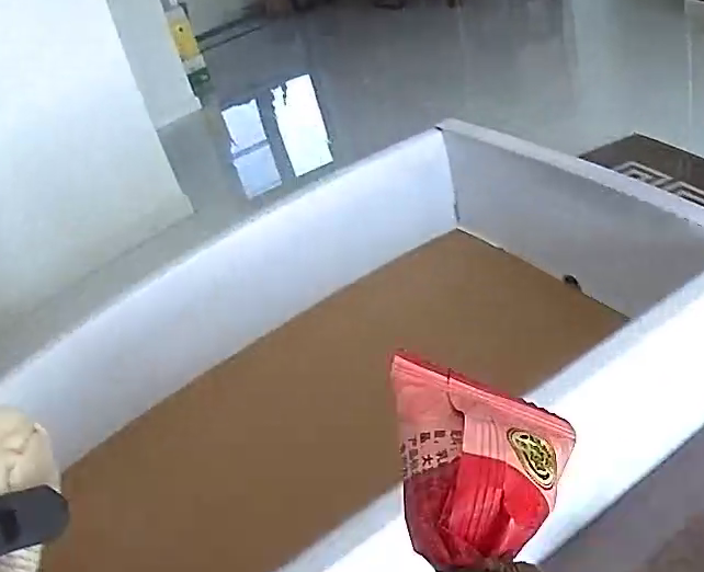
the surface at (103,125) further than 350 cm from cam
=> Nope
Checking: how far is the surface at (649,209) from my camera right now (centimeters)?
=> Roughly 38.4 cm from the viewpoint.
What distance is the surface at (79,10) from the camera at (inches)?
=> 65.3 in or so.
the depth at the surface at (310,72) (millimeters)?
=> Around 3386 mm.
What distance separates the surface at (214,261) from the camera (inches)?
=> It's 19.2 in away.
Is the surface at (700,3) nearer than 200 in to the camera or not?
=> Yep
